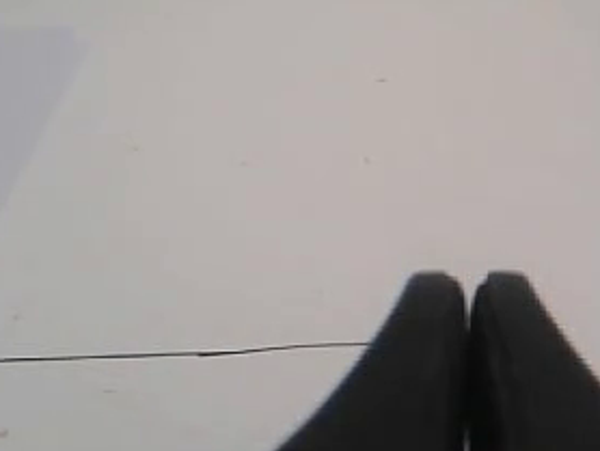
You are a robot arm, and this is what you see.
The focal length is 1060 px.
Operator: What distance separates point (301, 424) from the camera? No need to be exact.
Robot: about 34 cm
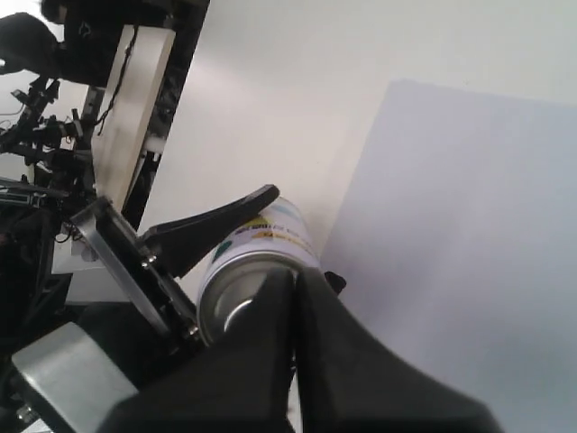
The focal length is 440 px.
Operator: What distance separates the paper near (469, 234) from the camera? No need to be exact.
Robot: about 25 cm
